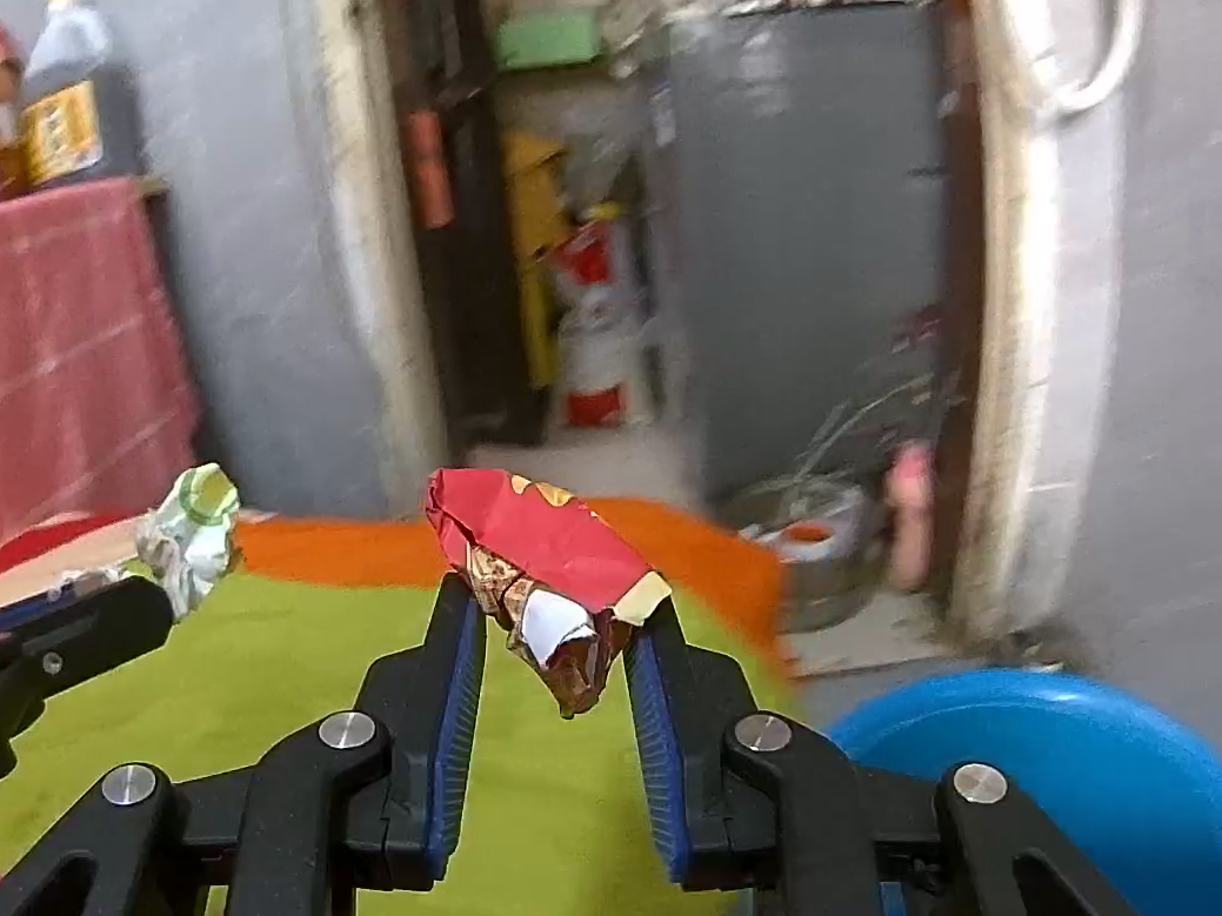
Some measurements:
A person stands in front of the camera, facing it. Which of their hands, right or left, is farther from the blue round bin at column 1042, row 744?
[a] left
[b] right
b
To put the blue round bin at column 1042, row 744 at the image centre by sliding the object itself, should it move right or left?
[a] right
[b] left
b
